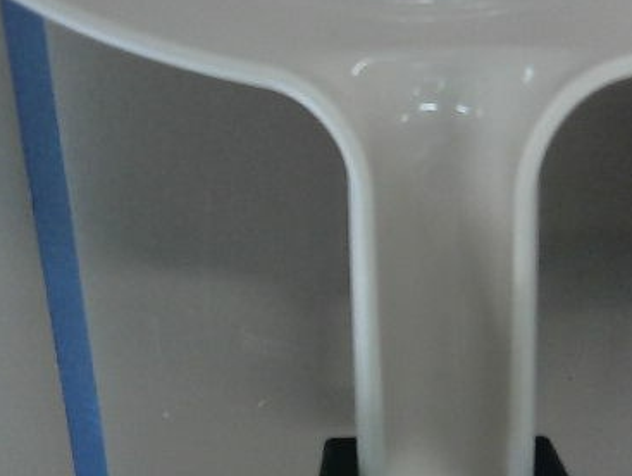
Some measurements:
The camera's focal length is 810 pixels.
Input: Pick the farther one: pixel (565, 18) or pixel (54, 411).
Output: pixel (54, 411)
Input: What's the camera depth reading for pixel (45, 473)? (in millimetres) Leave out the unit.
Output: 240
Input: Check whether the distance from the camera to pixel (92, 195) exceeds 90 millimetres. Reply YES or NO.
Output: YES
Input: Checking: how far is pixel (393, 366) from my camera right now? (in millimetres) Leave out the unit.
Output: 157
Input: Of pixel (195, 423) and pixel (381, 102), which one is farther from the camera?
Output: pixel (195, 423)
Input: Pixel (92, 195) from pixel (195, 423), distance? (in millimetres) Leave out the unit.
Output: 69
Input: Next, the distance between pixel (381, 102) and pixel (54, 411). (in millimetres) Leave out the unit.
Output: 139
